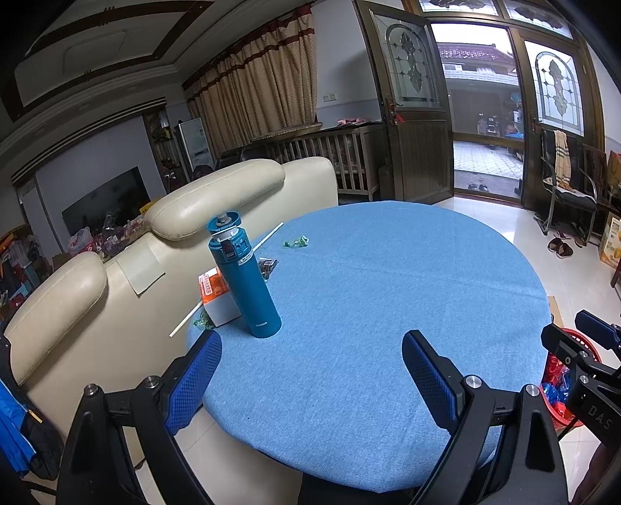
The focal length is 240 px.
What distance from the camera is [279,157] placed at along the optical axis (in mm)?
2578

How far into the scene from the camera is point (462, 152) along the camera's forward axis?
2.295m

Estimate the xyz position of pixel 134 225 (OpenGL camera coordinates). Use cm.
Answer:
(-224.0, 52.3, -240.2)

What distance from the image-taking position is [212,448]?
71.5 cm

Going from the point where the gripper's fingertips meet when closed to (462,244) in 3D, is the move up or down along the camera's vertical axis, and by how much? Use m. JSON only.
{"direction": "up", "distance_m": 0.096}

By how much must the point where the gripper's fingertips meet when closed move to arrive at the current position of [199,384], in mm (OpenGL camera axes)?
(-49, -17, 43)

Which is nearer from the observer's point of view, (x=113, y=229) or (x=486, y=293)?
(x=486, y=293)

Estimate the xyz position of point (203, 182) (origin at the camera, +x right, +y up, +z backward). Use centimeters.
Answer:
(-33.8, 26.9, -67.3)

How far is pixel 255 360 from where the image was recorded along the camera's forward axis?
1.308 feet

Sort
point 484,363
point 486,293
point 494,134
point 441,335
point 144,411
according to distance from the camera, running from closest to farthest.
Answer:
point 144,411 < point 484,363 < point 441,335 < point 486,293 < point 494,134

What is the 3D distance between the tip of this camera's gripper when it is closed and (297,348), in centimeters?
29.7

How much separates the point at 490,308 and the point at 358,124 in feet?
6.815

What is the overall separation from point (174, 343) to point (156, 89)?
4.976 meters

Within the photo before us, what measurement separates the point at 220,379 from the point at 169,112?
200.07 inches

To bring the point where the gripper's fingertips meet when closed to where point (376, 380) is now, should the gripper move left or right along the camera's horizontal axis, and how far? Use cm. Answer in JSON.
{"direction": "right", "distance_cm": 10.0}

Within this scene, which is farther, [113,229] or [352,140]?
[113,229]

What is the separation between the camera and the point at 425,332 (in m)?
0.368

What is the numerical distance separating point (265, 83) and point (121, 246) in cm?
286.0

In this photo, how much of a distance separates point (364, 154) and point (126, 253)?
207.6 centimetres

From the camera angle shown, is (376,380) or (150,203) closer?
(376,380)

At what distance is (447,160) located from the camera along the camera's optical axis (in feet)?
6.714

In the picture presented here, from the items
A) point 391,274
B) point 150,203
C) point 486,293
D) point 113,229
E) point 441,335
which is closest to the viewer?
point 441,335

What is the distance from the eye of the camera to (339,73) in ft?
7.004

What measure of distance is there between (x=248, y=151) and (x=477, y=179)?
10.696ft

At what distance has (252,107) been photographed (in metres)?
2.993

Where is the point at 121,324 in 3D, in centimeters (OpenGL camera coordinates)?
(-51.7, -15.9, -48.9)

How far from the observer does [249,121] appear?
317.4cm
